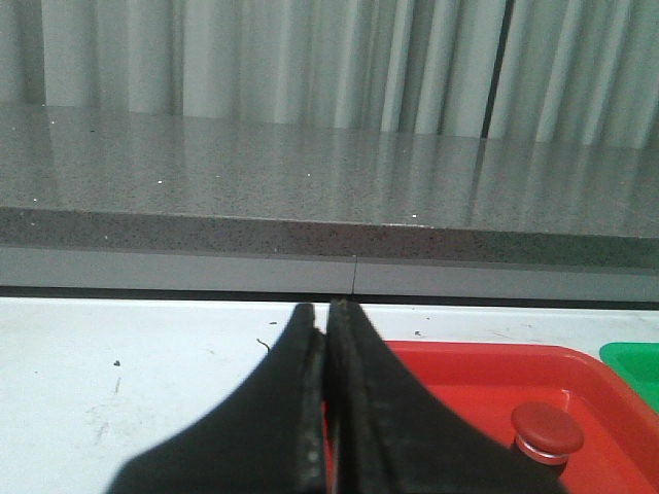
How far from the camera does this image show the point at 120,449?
0.341 m

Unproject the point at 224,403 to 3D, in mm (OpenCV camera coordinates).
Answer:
(-15, 26, 75)

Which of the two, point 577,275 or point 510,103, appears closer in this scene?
point 577,275

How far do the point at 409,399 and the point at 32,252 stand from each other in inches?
21.02

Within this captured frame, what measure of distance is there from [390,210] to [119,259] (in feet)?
0.962

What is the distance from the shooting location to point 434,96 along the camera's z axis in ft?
3.413

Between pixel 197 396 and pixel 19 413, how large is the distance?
0.124 m

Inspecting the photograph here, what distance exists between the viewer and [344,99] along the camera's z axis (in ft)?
3.233

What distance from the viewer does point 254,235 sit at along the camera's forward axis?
520 millimetres

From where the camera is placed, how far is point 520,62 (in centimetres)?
102.3

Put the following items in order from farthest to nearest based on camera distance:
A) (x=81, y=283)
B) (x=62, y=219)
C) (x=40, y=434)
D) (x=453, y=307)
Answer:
(x=453, y=307) → (x=81, y=283) → (x=62, y=219) → (x=40, y=434)

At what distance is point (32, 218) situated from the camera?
494mm

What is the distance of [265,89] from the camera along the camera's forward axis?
990 millimetres

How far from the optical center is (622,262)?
0.566m

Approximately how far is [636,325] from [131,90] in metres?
0.930

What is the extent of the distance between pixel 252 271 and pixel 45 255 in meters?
0.206

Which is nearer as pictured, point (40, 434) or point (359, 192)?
point (40, 434)

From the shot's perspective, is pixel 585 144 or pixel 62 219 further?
pixel 585 144

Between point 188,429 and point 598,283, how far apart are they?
24.32 inches

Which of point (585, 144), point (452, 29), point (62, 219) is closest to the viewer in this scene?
point (62, 219)

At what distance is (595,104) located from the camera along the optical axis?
1.038 metres

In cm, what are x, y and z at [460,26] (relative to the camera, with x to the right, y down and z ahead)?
(25.9, -39.3, 100.9)

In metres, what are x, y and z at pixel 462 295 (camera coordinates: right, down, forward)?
(0.152, 0.082, 0.580)
